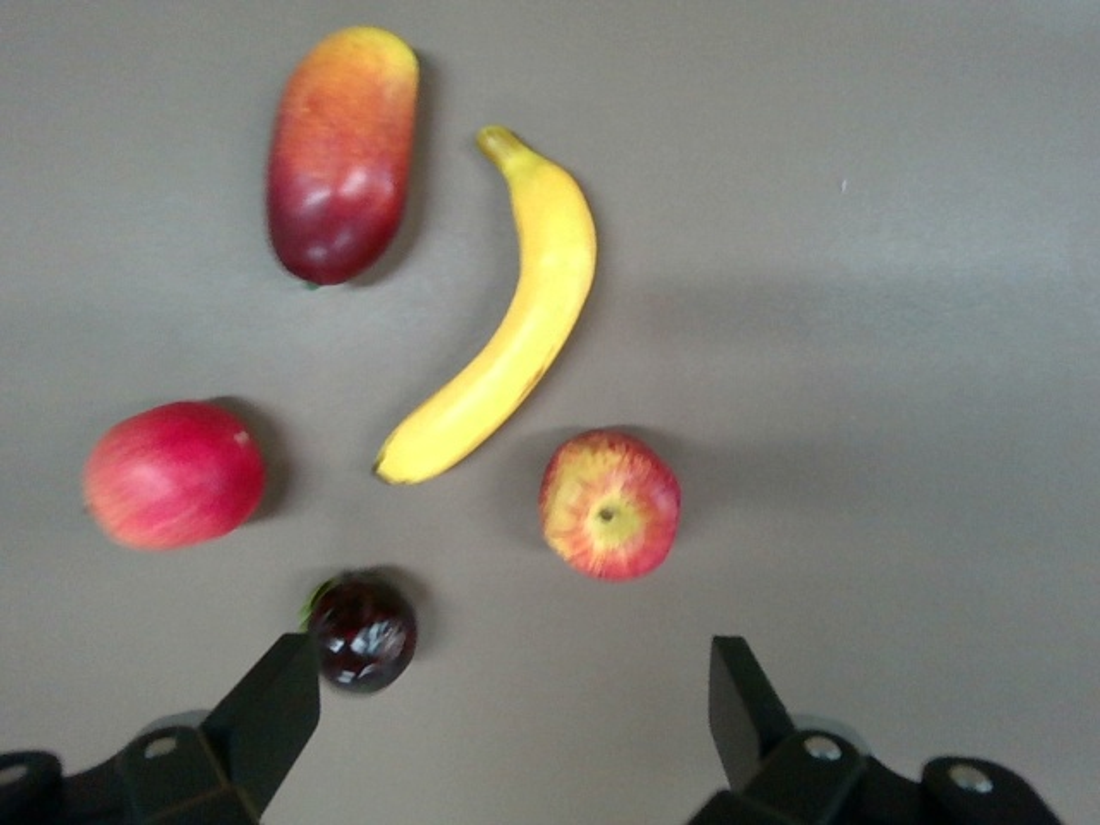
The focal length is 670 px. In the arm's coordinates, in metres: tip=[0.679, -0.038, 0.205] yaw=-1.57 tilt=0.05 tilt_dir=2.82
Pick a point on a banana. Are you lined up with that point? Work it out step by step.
Banana: at (475, 403)
Where the gripper would land: (540, 501)
Gap right in the image ~ -0.032 m
Gap up in the image ~ 0.047 m
Image right, in the arm's axes = (cos(yaw), sin(yaw)) = (cos(-1.57), sin(-1.57)) = (0.001, -1.000)
Image up, in the arm's axes = (-sin(yaw), cos(yaw)) = (1.000, 0.001)
Move = gap right * image right + gap up * image up = -0.032 * (0.001, -1.000) + 0.047 * (1.000, 0.001) = (0.047, 0.032) m
Goal = tip + move = (0.679, -0.038) + (0.047, 0.032) = (0.726, -0.006) m
Length of the move = sqrt(0.047**2 + 0.032**2) = 0.057 m
Lined up (within 0.02 m)? 0.057 >= 0.02, so no
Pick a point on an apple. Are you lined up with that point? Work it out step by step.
Apple: at (609, 494)
Where the gripper would land: (540, 501)
Gap right in the image ~ 0.033 m
Gap up in the image ~ 0.006 m
Image right, in the arm's axes = (cos(yaw), sin(yaw)) = (cos(-1.57), sin(-1.57)) = (0.001, -1.000)
Image up, in the arm's axes = (-sin(yaw), cos(yaw)) = (1.000, 0.001)
Move = gap right * image right + gap up * image up = 0.033 * (0.001, -1.000) + 0.006 * (1.000, 0.001) = (0.006, -0.033) m
Goal = tip + move = (0.679, -0.038) + (0.006, -0.033) = (0.685, -0.071) m
Length of the move = sqrt(0.006**2 + (-0.033)**2) = 0.034 m
Lined up (within 0.02 m)? 0.034 >= 0.02, so no
